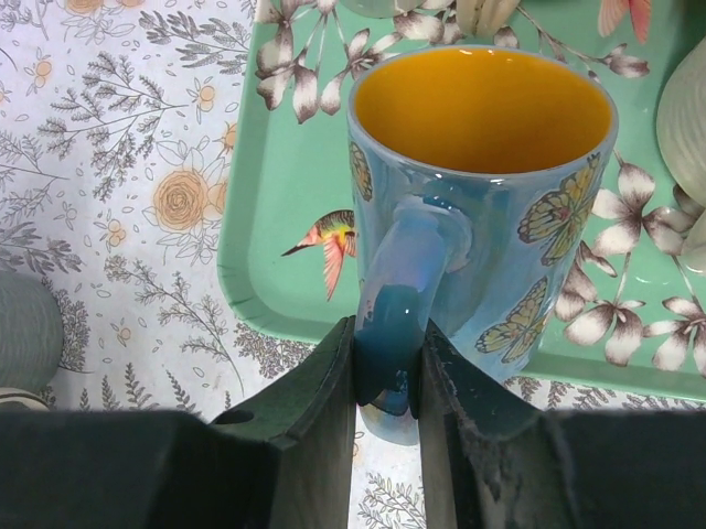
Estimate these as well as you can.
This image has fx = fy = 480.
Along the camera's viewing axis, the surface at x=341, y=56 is 11.3 inches out.
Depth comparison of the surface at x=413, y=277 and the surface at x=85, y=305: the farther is the surface at x=85, y=305.
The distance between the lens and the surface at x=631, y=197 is 9.1 inches.
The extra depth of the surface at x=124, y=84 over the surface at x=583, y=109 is 7.6 inches.
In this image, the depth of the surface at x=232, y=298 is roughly 10.8 inches.
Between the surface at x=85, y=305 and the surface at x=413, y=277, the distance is 11.3 inches.
